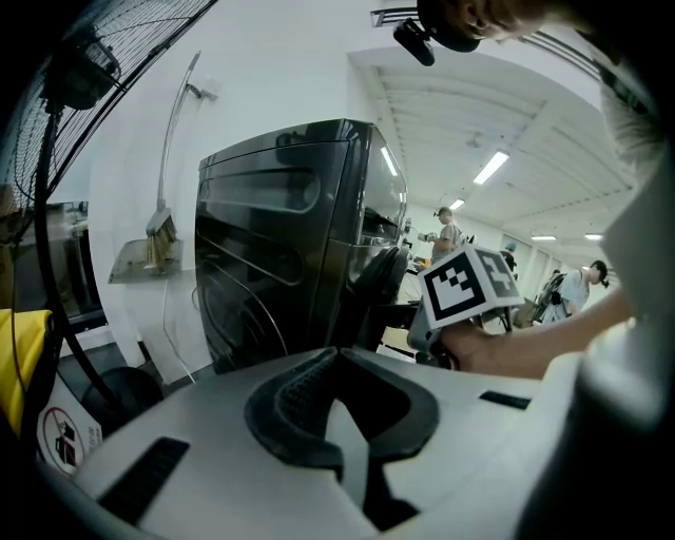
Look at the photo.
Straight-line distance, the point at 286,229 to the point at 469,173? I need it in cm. Roughly 432 cm
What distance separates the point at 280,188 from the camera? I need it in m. Roughly 0.19 m
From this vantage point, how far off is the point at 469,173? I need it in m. Roughly 2.56 m
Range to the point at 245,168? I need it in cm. Roughly 22 cm
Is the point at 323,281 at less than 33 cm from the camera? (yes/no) Yes
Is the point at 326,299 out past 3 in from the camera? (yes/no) Yes
